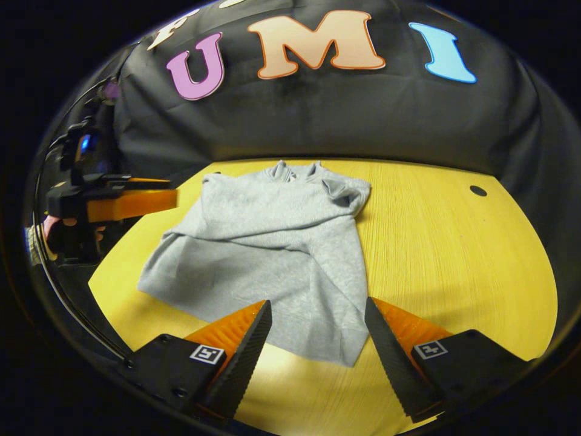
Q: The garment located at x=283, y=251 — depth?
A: I'd say 27.6 cm.
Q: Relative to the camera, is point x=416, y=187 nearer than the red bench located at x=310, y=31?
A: I can't tell, because I don't see any red bench.
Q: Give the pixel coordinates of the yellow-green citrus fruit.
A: There isn't a yellow-green citrus fruit in this view.
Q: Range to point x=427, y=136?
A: The depth is 40.7 cm.
